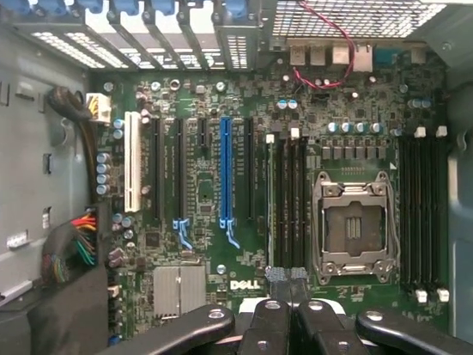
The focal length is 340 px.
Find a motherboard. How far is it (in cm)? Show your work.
Pixel: (237, 176)
Edge pixels: (110, 198), (444, 189)
Span in the image = √((444 - 110)² + (198 - 189)²) = 334 px
True span ≈ 31.2 cm
Depth = focal length × true span / span in the image = 340 × 31.2 / 334 = 31.8 cm
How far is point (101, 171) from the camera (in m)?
0.297
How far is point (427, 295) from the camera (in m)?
0.303
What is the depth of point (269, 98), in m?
0.315
